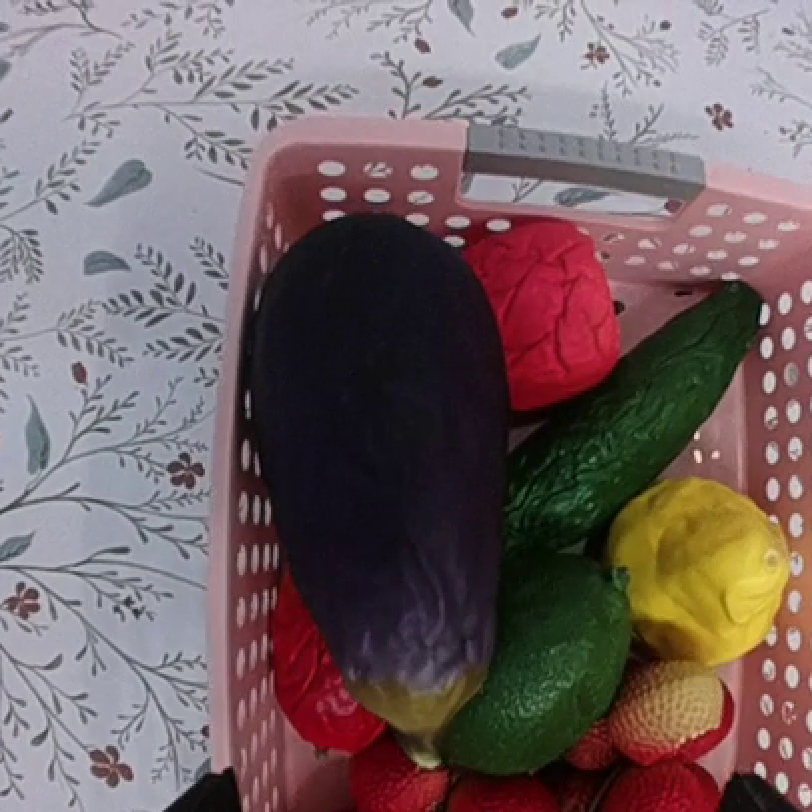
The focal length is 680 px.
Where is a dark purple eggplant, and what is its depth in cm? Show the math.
Position in the image: (376, 350)
Endpoints: (274, 503), (504, 470)
Apparent size = √((504 − 274)² + (503 − 470)²) = 232 px
Actual size ≈ 5.9 cm
Distance from the camera = focal length × actual size ÷ apparent size = 680 × 5.9 ÷ 232 = 17.3 cm
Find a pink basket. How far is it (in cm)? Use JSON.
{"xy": [793, 433], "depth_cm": 24.6}
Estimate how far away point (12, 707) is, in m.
0.226
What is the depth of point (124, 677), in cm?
23.6
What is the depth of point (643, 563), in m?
0.220
